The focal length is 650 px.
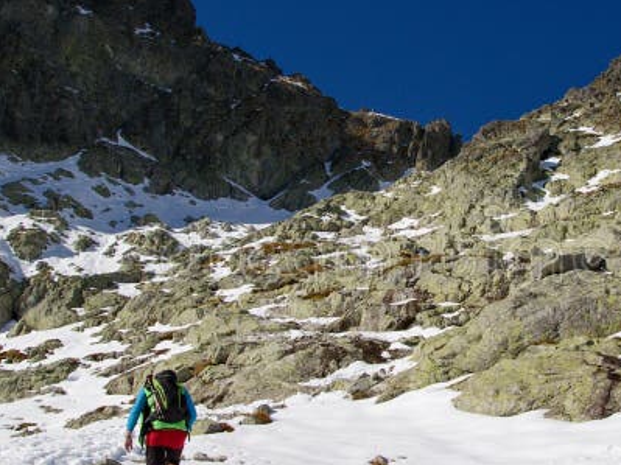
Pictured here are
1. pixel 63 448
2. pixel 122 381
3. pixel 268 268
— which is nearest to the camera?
pixel 63 448

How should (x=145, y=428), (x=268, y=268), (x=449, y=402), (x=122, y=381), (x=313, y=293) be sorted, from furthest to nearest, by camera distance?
(x=268, y=268) → (x=313, y=293) → (x=122, y=381) → (x=449, y=402) → (x=145, y=428)

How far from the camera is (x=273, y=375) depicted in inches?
1294

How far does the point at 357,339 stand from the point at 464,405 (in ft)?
43.2

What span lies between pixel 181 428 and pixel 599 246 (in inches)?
1697

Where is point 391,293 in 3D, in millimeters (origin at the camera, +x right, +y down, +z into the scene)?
(5434, 4045, 42684)

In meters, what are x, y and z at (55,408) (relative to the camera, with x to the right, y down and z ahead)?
(-14.50, 10.19, 39.77)

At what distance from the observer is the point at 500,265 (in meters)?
42.0

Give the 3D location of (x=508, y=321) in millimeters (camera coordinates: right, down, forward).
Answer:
(9006, 4056, 28666)

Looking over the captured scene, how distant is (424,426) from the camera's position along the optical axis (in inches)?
846

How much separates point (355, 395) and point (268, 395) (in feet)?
15.9

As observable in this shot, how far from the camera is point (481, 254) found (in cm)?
4663

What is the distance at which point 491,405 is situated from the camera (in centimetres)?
2184

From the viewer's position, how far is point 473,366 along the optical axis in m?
26.9

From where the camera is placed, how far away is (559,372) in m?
21.6

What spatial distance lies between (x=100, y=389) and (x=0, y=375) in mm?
12737

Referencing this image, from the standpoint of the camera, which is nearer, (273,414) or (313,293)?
(273,414)

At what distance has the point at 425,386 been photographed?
26.7 meters

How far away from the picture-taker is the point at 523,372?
892 inches

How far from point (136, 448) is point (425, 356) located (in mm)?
15625

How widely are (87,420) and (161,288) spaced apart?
40.3 meters

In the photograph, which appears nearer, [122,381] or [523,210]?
[122,381]

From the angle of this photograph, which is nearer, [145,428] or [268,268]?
[145,428]
